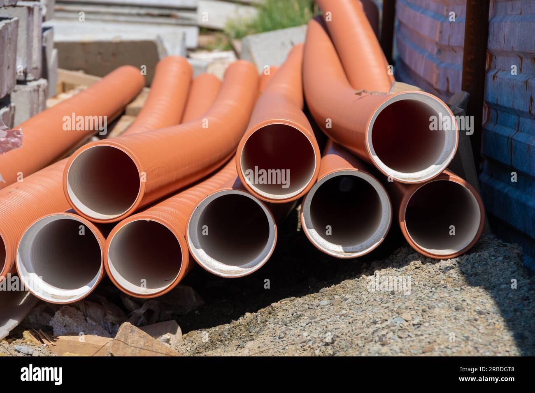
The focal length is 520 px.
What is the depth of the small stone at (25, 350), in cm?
331.4
